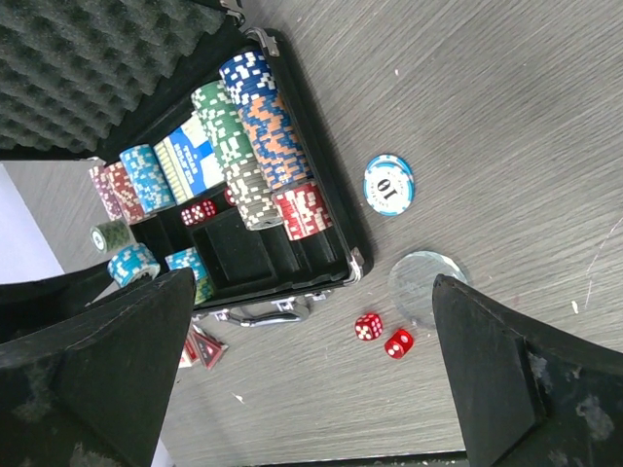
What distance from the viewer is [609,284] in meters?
0.251

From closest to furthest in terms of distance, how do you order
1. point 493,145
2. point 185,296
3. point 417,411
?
point 185,296 → point 493,145 → point 417,411

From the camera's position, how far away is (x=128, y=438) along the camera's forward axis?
10.1cm

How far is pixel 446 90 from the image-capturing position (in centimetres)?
27.3

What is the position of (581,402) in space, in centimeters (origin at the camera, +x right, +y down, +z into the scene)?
(4.3, 2.7, 6.5)

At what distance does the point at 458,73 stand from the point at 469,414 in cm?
22.1

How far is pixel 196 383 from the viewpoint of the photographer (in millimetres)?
613

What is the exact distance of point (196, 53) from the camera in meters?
0.337

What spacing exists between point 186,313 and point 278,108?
211 mm

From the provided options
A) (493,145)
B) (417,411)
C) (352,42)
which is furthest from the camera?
(417,411)

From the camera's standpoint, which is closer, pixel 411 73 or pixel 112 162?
pixel 411 73

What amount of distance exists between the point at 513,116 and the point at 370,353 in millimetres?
237

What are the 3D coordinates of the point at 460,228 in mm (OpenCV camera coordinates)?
(106, -4, 297)

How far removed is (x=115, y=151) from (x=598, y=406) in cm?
48.8

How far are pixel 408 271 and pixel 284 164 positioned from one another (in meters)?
0.127

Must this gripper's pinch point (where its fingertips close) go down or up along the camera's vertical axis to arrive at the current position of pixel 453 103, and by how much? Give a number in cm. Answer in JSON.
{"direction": "up", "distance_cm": 10.2}

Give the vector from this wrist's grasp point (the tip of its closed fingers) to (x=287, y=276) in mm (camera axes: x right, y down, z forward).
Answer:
(-21, 22, 234)

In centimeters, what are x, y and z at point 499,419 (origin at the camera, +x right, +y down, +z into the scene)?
(4.3, 4.2, 9.4)

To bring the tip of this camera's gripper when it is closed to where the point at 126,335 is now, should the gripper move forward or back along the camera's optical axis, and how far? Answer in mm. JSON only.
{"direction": "back", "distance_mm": 50}

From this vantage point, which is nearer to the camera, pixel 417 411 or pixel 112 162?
pixel 417 411

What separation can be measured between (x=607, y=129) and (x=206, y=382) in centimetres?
55.0

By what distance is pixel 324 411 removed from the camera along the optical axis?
1.496 ft

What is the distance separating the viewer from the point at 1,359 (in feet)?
0.232

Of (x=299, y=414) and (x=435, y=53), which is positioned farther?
(x=299, y=414)

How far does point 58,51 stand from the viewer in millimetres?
302

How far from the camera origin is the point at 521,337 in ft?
0.284

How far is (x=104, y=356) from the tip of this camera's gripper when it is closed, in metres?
0.074
